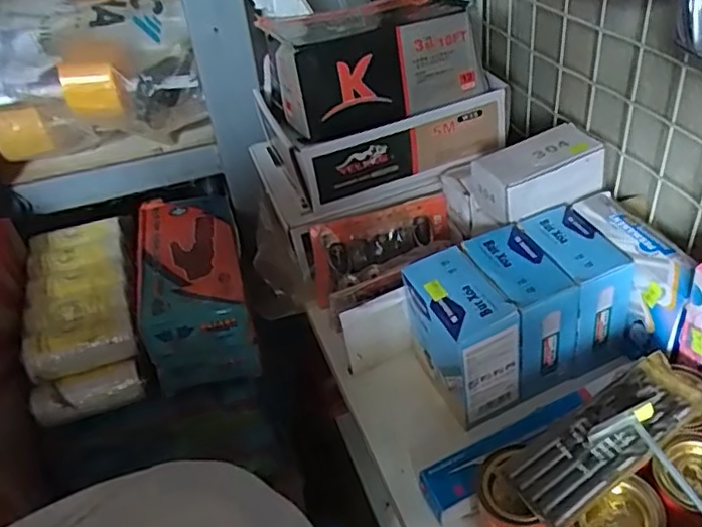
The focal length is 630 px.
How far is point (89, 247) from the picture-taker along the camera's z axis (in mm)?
747

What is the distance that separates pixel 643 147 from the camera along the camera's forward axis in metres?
0.546

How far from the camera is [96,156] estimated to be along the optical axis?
2.631 ft

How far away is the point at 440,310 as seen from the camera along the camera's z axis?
18.63 inches

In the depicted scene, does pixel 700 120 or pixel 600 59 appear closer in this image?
pixel 700 120

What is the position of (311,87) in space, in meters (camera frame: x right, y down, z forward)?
(-0.033, -0.161, 0.581)

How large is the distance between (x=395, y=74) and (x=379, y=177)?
10.1 cm

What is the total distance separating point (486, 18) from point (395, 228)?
308 millimetres

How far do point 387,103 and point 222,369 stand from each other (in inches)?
11.95

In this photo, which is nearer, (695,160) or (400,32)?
(695,160)

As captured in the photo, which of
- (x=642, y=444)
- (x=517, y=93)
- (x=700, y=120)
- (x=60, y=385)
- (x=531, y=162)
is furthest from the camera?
(x=517, y=93)

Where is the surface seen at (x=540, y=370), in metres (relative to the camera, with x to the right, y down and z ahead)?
(0.156, 0.088, 0.503)

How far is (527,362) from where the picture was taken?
1.615ft

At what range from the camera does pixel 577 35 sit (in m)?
0.591

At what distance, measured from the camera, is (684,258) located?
1.555 feet

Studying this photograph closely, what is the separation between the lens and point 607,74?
1.826ft

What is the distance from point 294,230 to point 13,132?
1.191 feet

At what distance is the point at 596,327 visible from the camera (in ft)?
1.642

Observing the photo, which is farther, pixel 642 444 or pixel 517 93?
pixel 517 93

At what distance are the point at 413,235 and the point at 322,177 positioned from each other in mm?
106

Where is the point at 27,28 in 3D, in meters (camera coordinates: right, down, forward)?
(-0.364, -0.270, 0.777)

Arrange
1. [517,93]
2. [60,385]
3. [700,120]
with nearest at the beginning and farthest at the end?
[700,120] → [60,385] → [517,93]

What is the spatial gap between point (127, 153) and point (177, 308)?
266mm
